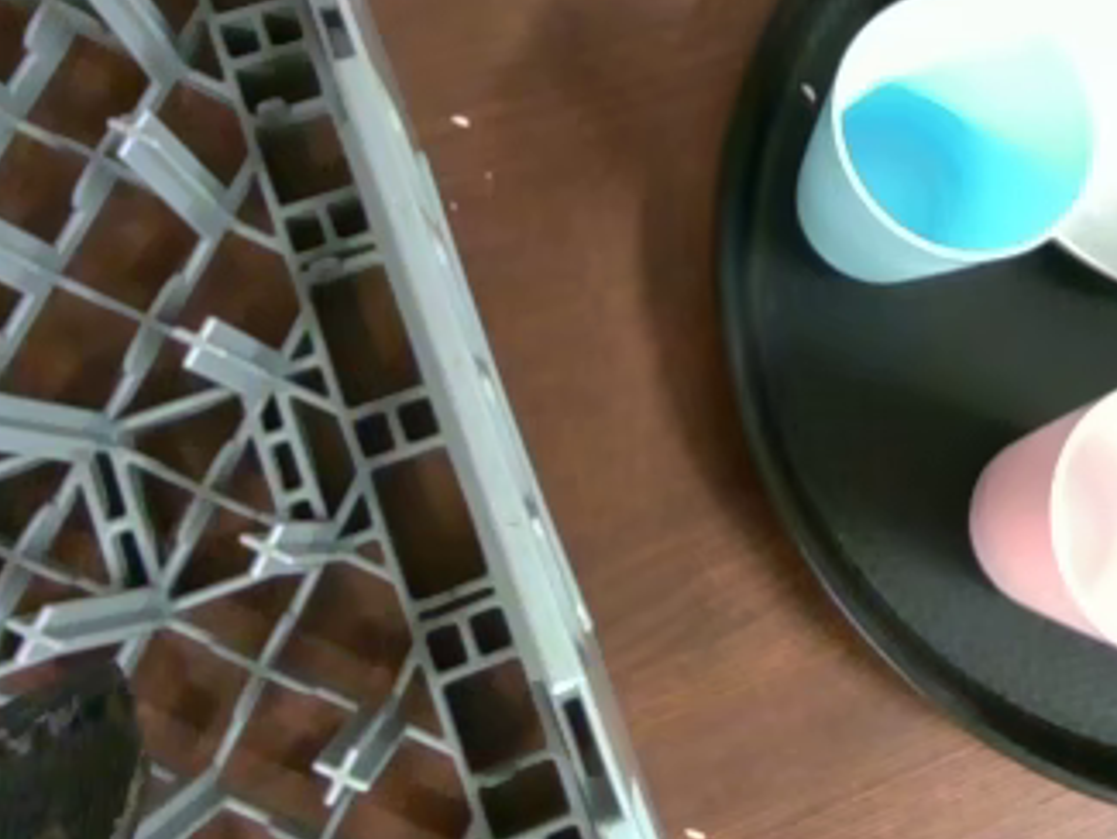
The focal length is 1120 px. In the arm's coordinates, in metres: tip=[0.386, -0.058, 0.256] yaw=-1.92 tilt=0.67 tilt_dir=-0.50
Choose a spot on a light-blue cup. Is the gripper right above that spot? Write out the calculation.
Light-blue cup: at (950, 139)
Going straight down, the gripper lands at: (585, 602)
Gap right in the image ~ 0.110 m
Gap up in the image ~ 0.144 m
Image right, in the arm's axes = (cos(yaw), sin(yaw)) = (cos(-1.92), sin(-1.92)) = (-0.342, -0.940)
Image up, in the arm's axes = (-sin(yaw), cos(yaw)) = (0.940, -0.342)
Move = gap right * image right + gap up * image up = 0.110 * (-0.342, -0.940) + 0.144 * (0.940, -0.342) = (0.098, -0.153) m
Target = tip + move = (0.386, -0.058) + (0.098, -0.153) = (0.484, -0.211) m
Length of the move = sqrt(0.098**2 + (-0.153)**2) = 0.182 m
Lined up (within 0.02 m)? 0.182 >= 0.02, so no
